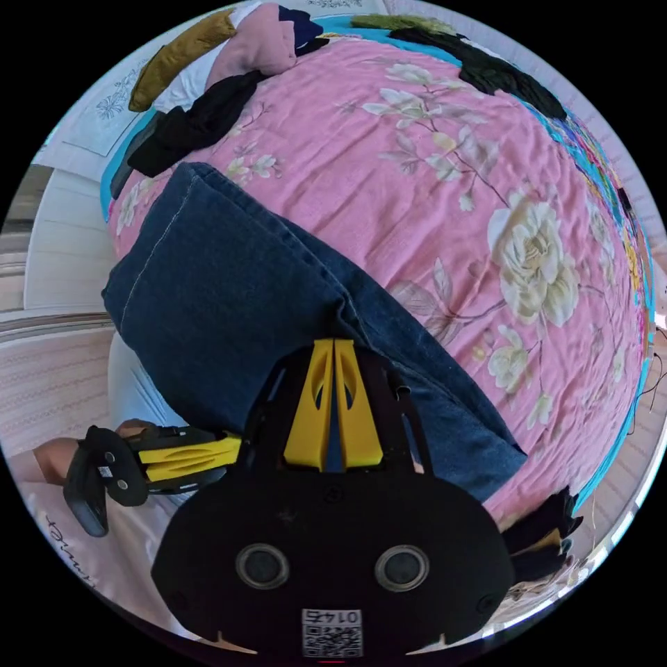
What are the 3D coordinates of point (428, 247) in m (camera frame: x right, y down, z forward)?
(0.093, -0.090, 0.165)

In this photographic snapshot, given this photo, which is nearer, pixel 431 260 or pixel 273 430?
pixel 273 430

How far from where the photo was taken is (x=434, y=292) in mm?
167

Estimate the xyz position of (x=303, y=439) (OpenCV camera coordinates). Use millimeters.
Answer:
(-11, 36, 64)

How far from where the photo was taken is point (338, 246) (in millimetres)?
173

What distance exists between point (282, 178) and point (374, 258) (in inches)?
5.53

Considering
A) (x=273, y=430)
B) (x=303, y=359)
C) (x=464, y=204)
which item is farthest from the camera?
(x=464, y=204)

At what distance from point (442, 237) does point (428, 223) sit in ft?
0.067

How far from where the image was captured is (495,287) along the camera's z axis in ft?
0.509

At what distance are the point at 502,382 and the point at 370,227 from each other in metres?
0.214

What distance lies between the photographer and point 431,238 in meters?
0.163

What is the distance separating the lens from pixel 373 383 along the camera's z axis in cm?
8.6

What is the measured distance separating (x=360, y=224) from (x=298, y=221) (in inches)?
2.47

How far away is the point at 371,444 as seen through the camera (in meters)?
0.062

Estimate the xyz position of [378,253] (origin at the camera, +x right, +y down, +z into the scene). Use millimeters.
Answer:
(43, -81, 170)

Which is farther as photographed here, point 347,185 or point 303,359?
point 347,185

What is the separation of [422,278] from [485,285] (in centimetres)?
7.0

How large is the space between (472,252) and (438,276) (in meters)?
0.052

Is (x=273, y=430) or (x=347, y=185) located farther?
(x=347, y=185)

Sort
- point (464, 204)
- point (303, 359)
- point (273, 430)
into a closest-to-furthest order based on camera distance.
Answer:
1. point (273, 430)
2. point (303, 359)
3. point (464, 204)

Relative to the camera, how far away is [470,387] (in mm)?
159

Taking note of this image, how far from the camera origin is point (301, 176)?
16.6cm

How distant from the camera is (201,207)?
15.8 cm
